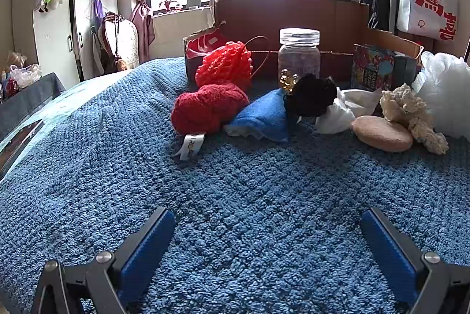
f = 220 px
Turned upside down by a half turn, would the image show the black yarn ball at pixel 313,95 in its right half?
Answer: No.
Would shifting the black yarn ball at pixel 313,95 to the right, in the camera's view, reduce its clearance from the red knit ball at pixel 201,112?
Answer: No.
